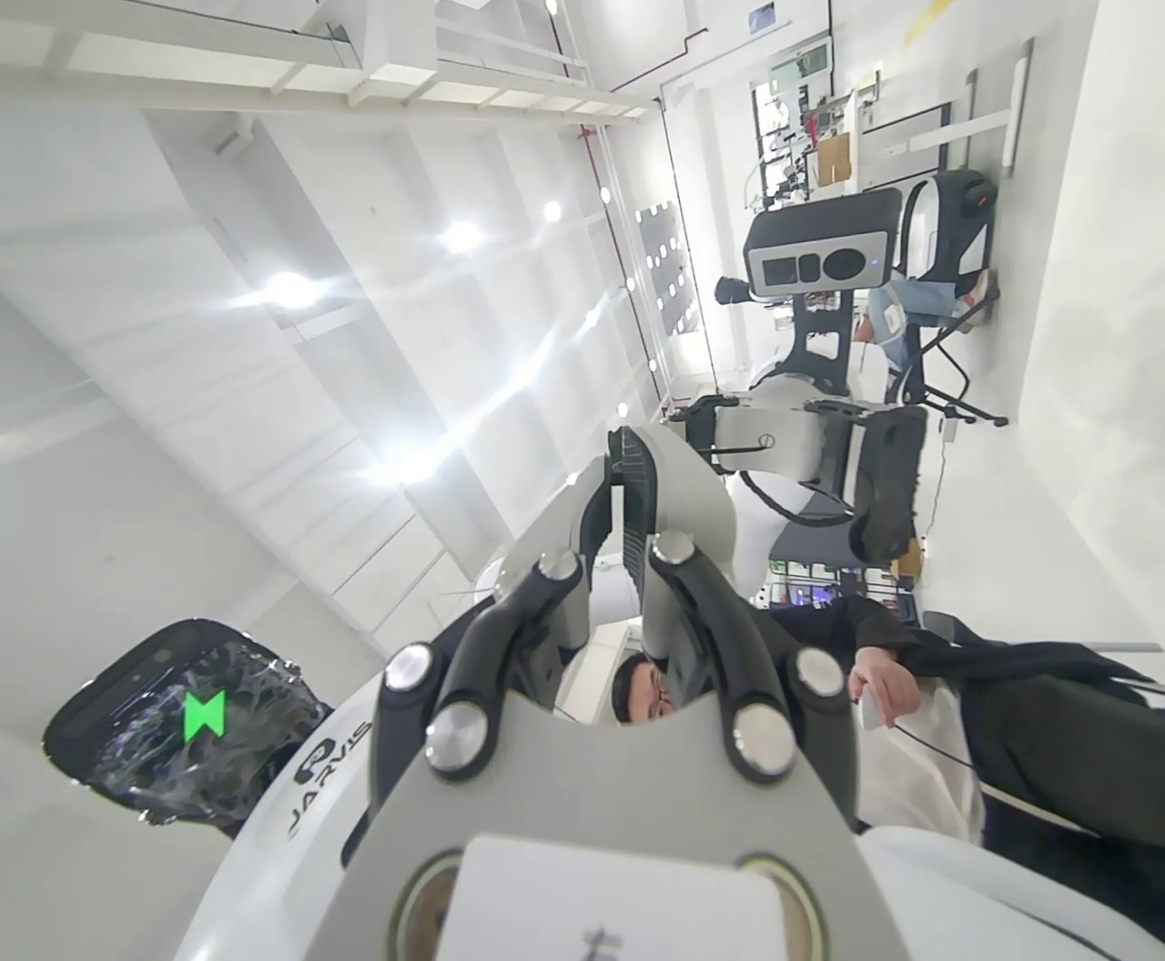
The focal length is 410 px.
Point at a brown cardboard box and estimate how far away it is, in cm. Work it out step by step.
Pixel: (835, 168)
Edge pixels: (833, 137), (835, 182)
Apparent span = √((835 − 833)² + (182 − 137)²) = 45 px
Actual span ≈ 24.5 cm
Depth = focal length × actual span / apparent span = 410 × 24.5 / 45 = 223.2 cm
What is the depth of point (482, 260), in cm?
476.8
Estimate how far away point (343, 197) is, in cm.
382.2
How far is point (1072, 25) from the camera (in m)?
1.390
